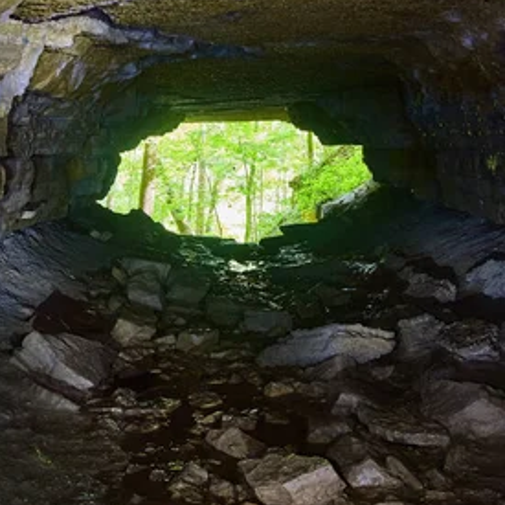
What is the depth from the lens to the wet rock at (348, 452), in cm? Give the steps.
Edge pixels: (331, 461), (365, 442)
Real size across the view ≈ 24.7 cm
Size in pixels = √((365 − 331)² + (461 − 442)²) = 39 px
Focal length ≈ 670 px
Depth = focal length × real size / size in pixels = 670 × 24.7 / 39 = 424.3 cm
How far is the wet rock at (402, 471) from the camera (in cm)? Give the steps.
Edge pixels: (385, 459), (423, 489)
Real size across the view ≈ 29.0 cm
Size in pixels = √((423 − 385)² + (489 − 459)²) = 48 px
Depth = focal length × real size / size in pixels = 670 × 29.0 / 48 = 404.8 cm
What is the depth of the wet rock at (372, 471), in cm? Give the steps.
Edge pixels: (346, 481), (398, 480)
Real size across the view ≈ 31.3 cm
Size in pixels = √((398 − 346)² + (481 − 480)²) = 52 px
Depth = focal length × real size / size in pixels = 670 × 31.3 / 52 = 403.3 cm
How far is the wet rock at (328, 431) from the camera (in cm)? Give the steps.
Edge pixels: (306, 433), (352, 431)
Real size across the view ≈ 31.6 cm
Size in pixels = √((352 − 306)² + (433 − 431)²) = 46 px
Depth = focal length × real size / size in pixels = 670 × 31.6 / 46 = 460.3 cm
